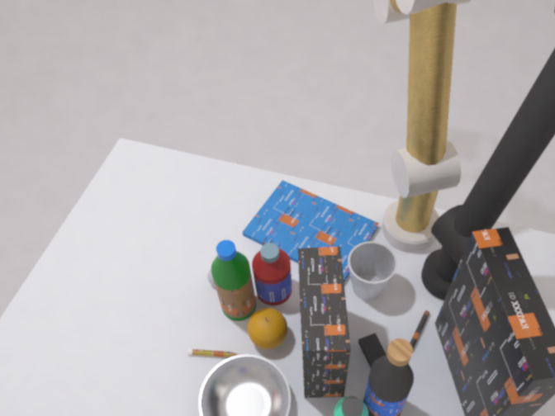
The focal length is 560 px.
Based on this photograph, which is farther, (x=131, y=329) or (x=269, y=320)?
(x=131, y=329)

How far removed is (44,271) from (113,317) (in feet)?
0.60

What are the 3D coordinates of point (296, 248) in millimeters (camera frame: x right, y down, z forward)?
(35, 77, 1050)

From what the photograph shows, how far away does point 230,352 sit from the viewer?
93.9 cm

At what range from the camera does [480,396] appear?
0.79 metres

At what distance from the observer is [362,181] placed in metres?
2.34

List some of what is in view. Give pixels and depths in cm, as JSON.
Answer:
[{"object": "cup", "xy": [371, 269], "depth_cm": 101.4}, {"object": "bottle", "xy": [390, 380], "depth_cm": 74.0}, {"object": "box", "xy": [500, 332], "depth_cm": 69.1}]

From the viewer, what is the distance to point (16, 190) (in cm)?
240.2

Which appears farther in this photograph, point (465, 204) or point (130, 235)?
point (130, 235)

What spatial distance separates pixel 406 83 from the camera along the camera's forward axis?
8.774 feet

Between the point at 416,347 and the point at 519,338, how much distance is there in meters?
0.31

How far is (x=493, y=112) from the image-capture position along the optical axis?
2.53 metres

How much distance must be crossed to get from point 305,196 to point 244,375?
1.251 feet

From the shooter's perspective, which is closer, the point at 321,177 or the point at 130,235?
the point at 130,235

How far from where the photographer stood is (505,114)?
2.52 meters

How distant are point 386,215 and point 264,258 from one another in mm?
281

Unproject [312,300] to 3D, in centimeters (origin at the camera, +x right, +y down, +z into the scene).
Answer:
(4.9, 13.0, 78.3)

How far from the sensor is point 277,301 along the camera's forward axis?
3.233ft
